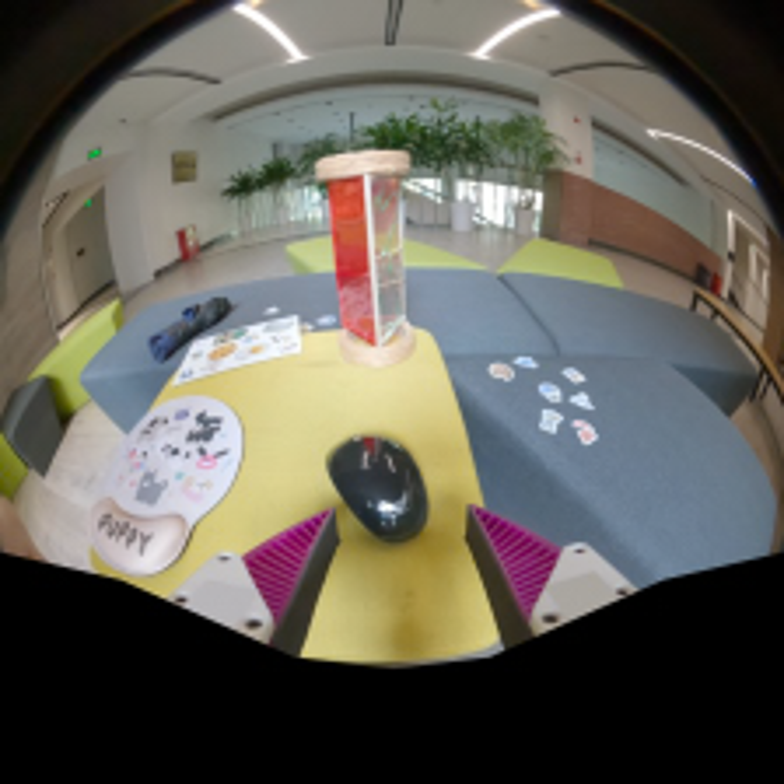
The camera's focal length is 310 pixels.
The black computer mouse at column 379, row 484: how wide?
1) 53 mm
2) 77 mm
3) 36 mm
1)
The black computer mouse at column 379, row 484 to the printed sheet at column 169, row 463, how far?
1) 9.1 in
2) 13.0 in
1)
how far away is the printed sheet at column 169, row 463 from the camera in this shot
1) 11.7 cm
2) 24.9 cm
2)
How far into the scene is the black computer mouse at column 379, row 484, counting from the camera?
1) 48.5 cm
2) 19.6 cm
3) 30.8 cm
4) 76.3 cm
2)
